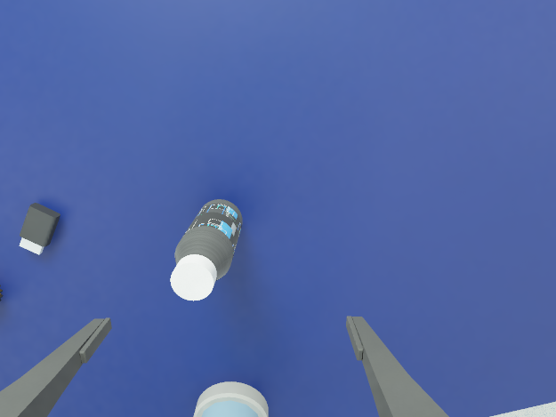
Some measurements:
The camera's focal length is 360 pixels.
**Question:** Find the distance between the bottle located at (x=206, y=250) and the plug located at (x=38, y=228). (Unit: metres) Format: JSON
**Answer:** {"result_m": 0.210}

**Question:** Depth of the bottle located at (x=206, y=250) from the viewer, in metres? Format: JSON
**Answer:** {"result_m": 0.264}

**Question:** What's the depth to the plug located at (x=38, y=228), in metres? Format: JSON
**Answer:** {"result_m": 0.358}

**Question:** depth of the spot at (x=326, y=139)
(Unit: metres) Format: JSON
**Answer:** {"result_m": 0.338}

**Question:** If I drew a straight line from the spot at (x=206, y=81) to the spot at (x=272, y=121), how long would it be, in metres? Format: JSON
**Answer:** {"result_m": 0.069}

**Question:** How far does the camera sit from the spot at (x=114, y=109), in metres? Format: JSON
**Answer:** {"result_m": 0.331}

